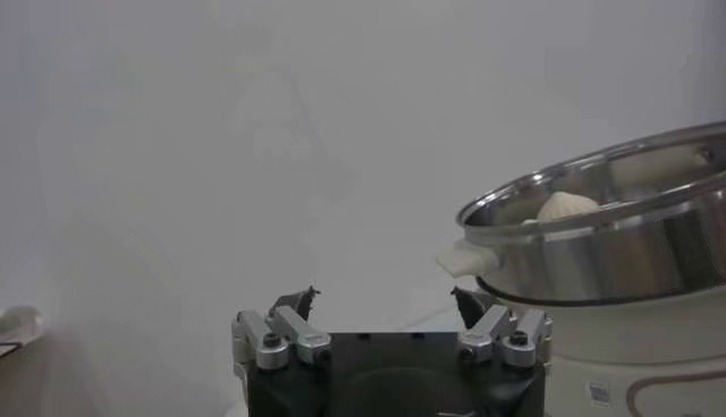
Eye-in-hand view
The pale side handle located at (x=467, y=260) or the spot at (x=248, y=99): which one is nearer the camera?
The pale side handle located at (x=467, y=260).

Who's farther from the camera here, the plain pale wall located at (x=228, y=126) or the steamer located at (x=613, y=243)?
The plain pale wall.

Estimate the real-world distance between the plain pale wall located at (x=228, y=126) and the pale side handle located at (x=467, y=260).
17.7 inches.

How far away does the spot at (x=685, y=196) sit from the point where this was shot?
9.8 inches.

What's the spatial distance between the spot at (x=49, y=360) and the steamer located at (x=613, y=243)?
31.3 inches.

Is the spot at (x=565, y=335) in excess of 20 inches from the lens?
No.

